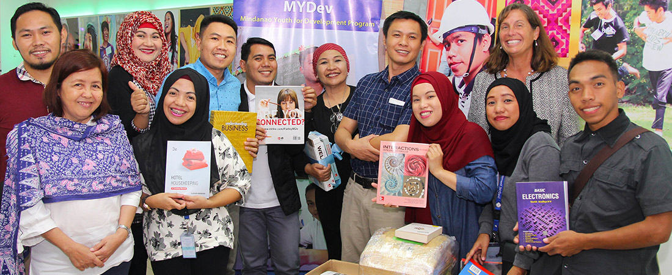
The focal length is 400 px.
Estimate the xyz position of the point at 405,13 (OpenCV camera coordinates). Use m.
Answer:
(0.52, -0.92, 2.97)

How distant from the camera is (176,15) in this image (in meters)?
5.12

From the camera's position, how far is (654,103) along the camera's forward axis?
3137 millimetres

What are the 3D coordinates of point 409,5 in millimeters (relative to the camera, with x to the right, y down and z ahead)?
(683, -1233, 3777)

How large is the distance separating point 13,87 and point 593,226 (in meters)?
3.35

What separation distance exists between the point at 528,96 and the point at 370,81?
3.77ft

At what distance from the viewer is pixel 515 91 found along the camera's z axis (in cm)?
223

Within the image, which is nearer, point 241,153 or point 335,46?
point 241,153

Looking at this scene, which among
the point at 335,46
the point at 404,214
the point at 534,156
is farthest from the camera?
the point at 335,46

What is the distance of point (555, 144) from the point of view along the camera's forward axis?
6.68 feet

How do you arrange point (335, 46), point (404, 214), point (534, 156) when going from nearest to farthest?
point (534, 156) → point (404, 214) → point (335, 46)

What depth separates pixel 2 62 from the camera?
607 centimetres

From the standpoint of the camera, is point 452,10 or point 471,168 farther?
point 452,10

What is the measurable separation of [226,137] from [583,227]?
1.97m

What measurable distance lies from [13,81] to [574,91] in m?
3.25

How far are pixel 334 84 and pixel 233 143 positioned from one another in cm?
102

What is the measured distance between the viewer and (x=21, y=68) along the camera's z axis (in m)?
2.59

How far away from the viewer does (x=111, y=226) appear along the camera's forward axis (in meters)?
2.14

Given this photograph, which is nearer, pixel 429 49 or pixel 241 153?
pixel 241 153

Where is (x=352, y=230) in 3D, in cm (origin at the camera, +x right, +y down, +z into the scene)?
(12, 67, 292)

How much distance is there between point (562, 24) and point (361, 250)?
2.44 m

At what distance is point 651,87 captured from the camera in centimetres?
314

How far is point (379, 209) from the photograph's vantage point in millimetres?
2734
